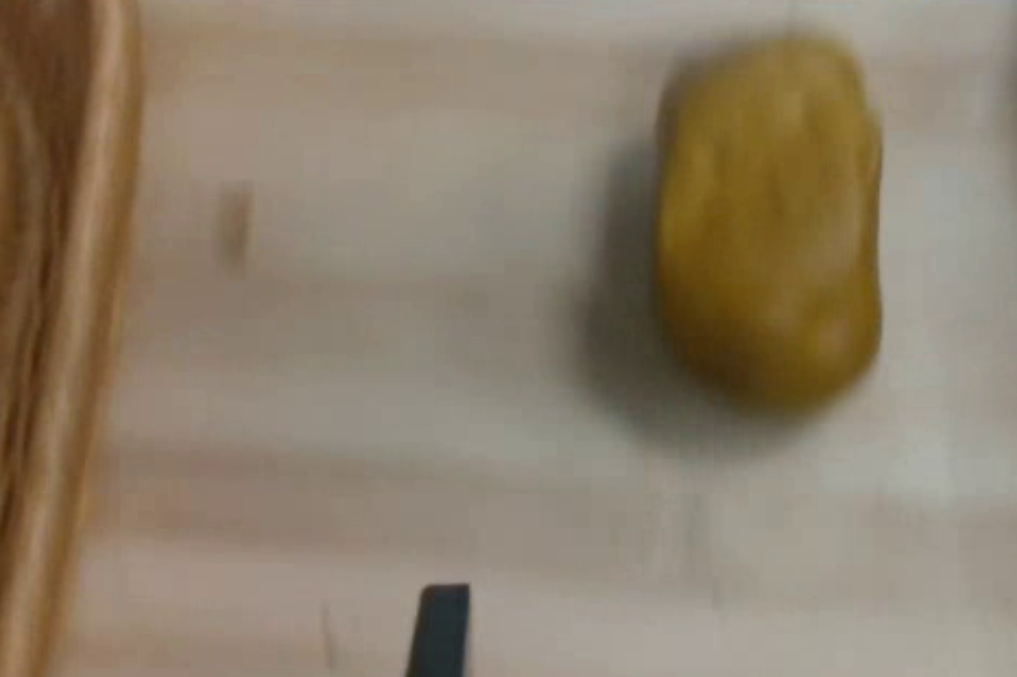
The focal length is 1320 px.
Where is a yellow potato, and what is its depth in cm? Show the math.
Pixel: (769, 136)
Opposite edges: (769, 44), (769, 407)
Span in pixels = 407 - 44 = 363 px
True span ≈ 8.8 cm
Distance = focal length × true span / span in pixels = 1320 × 8.8 / 363 = 32.0 cm
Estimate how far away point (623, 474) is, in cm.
34.2
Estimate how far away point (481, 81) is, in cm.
37.6
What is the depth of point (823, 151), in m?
0.312
